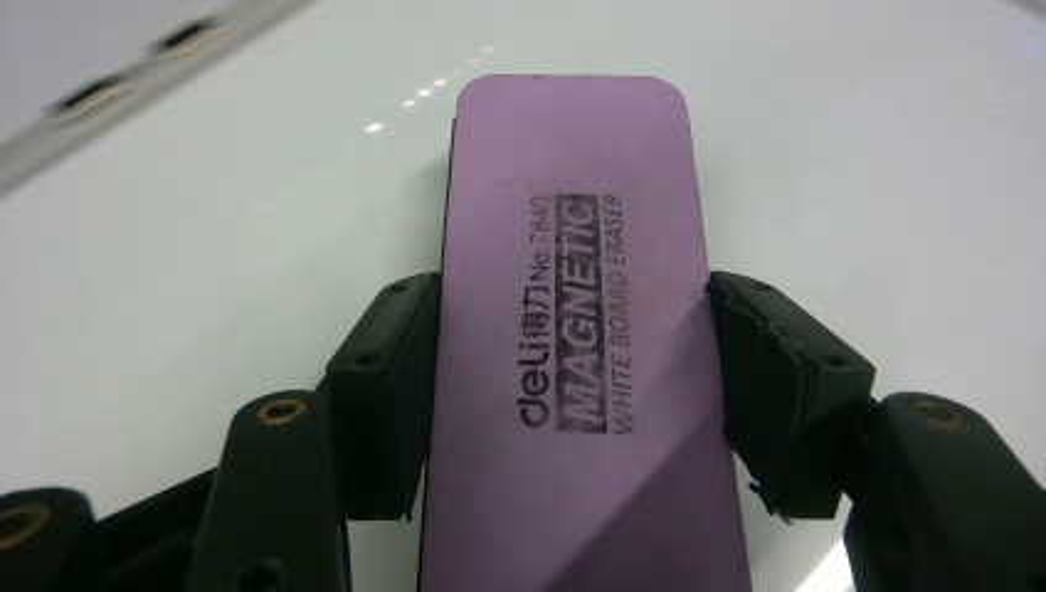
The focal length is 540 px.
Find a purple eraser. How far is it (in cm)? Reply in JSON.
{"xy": [583, 494], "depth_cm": 7.6}
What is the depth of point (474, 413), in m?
0.08
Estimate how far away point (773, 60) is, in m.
0.15
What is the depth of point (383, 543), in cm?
10.3
